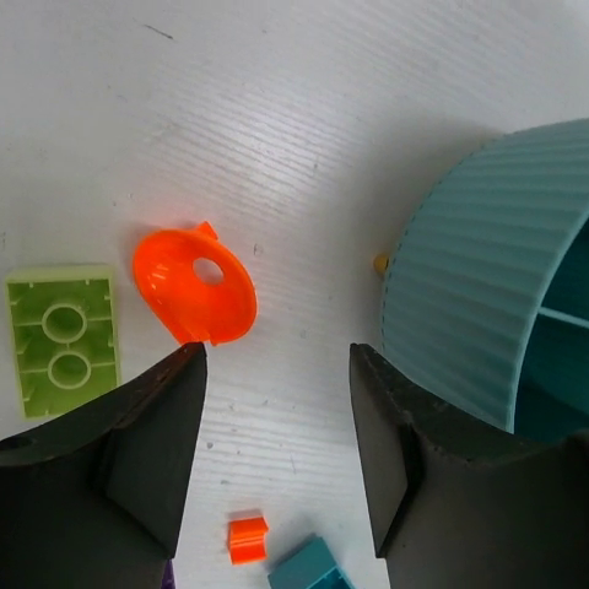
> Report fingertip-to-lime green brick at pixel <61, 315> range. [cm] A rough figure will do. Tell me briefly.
About 7 cm.
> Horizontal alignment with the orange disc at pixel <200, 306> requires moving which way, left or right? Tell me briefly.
Left for the orange disc at pixel <200, 306>.
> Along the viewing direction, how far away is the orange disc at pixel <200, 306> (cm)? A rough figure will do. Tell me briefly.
Somewhere near 18 cm.
